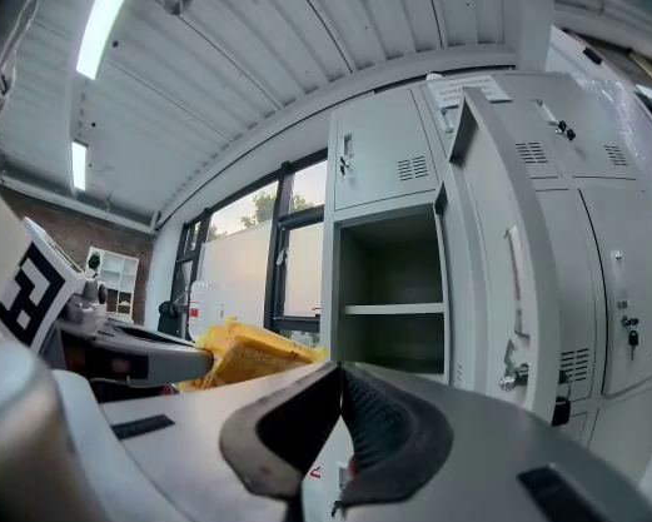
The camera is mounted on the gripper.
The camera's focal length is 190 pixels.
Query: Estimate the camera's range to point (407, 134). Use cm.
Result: approx. 42cm
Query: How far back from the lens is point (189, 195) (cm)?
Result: approx. 252cm
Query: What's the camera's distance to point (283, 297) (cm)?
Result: approx. 146cm
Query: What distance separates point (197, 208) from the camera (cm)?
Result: approx. 275cm
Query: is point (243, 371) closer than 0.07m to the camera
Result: no
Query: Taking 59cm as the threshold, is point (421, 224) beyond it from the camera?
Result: no
